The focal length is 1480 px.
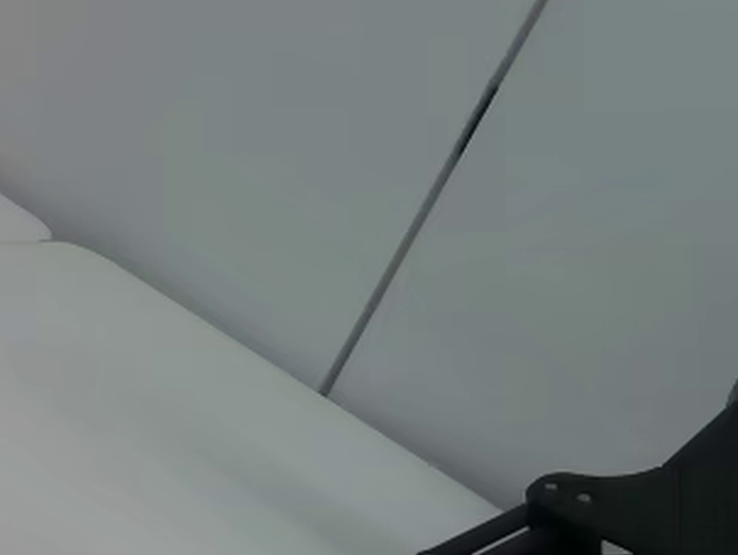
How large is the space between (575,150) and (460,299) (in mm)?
104

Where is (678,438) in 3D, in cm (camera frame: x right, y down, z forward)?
(16.5, 8.7, 80.4)

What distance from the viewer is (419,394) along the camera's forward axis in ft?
2.77

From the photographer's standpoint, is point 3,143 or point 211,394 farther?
point 3,143

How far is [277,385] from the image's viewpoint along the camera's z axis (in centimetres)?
82.6

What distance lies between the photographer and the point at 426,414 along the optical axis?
33.26 inches

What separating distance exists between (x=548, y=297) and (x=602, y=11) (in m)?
0.16

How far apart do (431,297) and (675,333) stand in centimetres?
13.6

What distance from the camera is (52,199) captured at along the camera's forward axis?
2.985 ft

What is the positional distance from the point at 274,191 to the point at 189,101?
0.08 metres

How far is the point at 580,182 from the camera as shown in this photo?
0.81m

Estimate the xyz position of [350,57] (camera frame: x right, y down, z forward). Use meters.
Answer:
(-0.010, -0.126, 0.849)

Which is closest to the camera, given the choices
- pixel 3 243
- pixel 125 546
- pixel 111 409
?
pixel 125 546

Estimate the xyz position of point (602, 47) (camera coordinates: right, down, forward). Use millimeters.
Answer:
(125, -124, 804)

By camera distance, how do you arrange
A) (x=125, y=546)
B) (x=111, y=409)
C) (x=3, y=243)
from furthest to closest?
(x=3, y=243), (x=111, y=409), (x=125, y=546)

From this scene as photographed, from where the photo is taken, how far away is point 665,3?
793 mm

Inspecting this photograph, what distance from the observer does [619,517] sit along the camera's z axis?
36.7cm

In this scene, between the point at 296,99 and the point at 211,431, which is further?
the point at 296,99

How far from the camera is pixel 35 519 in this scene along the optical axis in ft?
1.75

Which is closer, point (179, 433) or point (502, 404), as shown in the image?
point (179, 433)

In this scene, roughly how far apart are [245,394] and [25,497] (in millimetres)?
246

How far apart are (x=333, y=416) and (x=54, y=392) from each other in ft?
0.69

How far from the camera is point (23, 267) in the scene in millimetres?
791
